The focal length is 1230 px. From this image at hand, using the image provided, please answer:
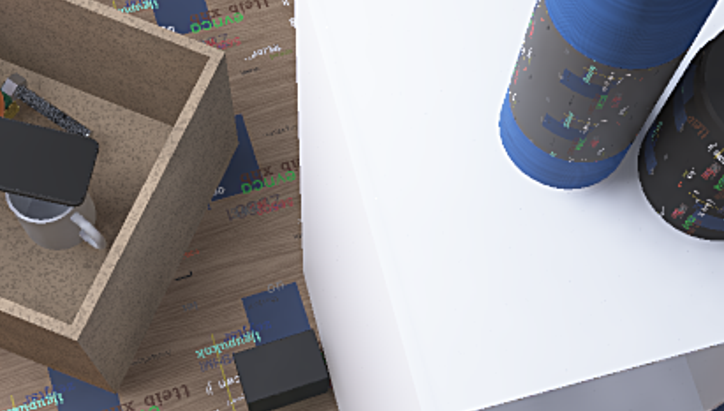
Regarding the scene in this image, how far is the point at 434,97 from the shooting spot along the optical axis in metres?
0.704

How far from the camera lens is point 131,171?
136.0 cm

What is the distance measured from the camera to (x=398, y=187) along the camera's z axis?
684 millimetres

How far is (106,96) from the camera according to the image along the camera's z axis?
4.513ft

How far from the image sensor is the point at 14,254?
4.343 ft

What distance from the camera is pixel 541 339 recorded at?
656 millimetres

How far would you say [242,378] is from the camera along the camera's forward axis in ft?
3.995

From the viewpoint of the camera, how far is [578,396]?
0.966 m

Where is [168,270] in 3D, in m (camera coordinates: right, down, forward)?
(-0.198, 0.067, 1.291)

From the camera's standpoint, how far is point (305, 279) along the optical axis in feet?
4.333

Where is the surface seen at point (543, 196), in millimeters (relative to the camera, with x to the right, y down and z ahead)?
(101, -5, 685)
